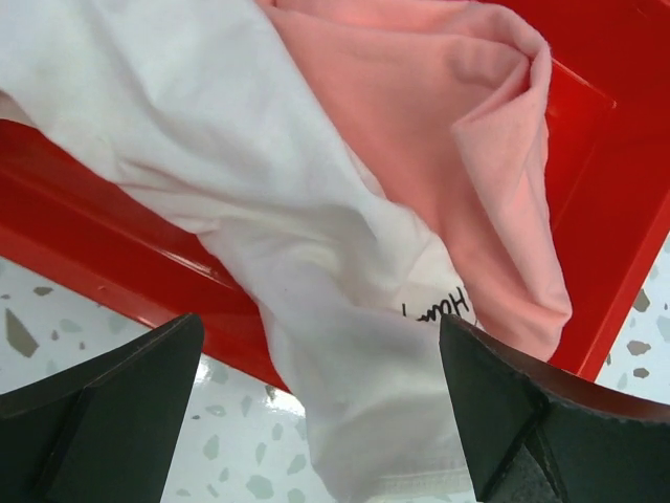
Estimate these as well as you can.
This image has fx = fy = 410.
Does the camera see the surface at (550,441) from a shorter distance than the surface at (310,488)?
Yes.
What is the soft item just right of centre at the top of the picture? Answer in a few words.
A folded pink cloth or garment
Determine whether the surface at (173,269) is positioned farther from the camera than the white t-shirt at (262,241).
Yes.
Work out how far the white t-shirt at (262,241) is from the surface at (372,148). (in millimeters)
Approximately 76 mm.
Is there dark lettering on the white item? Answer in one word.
Yes
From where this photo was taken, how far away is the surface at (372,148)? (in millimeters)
Approximately 207 mm.
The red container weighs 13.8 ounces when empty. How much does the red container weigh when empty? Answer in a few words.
13.8 ounces
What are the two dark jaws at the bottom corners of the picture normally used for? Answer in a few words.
Gripping and picking up objects
